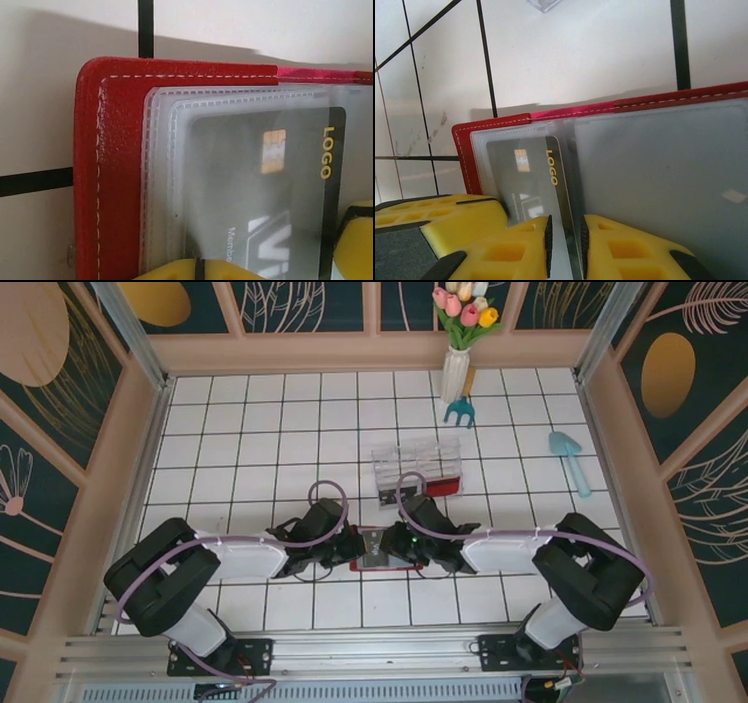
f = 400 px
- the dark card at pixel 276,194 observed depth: 10.5 cm
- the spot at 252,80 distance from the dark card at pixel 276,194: 3.1 cm
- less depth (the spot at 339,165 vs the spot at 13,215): the spot at 13,215
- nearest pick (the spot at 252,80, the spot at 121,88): the spot at 121,88
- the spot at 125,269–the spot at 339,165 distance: 7.2 cm
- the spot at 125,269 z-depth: 8.1 cm
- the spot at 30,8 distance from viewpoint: 7.4 cm
